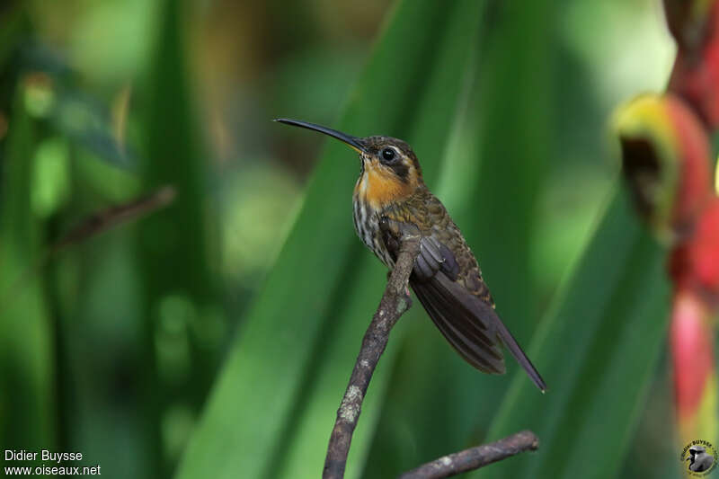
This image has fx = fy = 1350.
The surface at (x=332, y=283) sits 706 mm from the camera.
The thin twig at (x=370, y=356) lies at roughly 430 mm from the camera.
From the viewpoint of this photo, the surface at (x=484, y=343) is 502 mm away.
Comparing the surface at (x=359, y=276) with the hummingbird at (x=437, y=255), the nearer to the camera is the hummingbird at (x=437, y=255).
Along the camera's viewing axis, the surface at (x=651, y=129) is 454 mm out.
